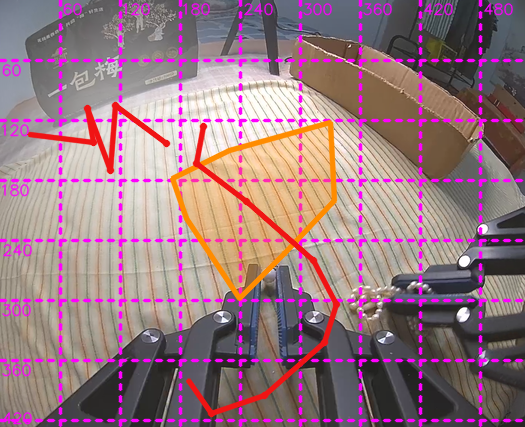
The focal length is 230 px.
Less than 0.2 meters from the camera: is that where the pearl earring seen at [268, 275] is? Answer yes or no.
Yes.

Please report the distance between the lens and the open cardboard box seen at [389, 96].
Somewhere near 0.184 meters.

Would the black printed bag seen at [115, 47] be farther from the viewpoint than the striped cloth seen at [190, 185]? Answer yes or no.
Yes.

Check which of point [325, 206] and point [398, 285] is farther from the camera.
That's point [325, 206].

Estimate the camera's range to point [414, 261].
The camera is 0.141 meters from point [414, 261].

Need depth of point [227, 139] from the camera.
Point [227, 139] sits about 0.196 meters away.

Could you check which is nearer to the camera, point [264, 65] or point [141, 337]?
point [141, 337]

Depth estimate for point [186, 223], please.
Approximately 0.144 meters.

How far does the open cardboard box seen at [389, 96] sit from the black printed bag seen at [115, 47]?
roughly 0.327 meters

